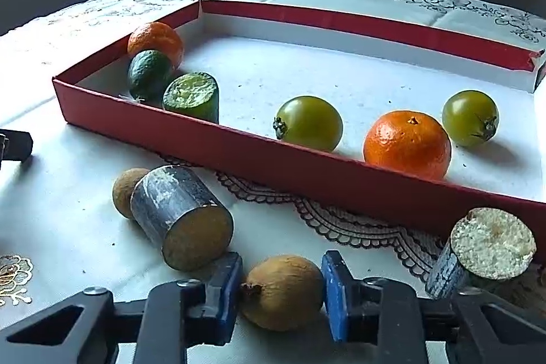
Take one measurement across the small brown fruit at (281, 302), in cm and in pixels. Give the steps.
Actual span ≈ 2.8 cm
Edge pixels: (281, 254), (281, 332)
Span in the image = 332 - 254 = 78 px
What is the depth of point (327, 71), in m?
0.317
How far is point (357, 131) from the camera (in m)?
0.253
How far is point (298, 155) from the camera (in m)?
0.187
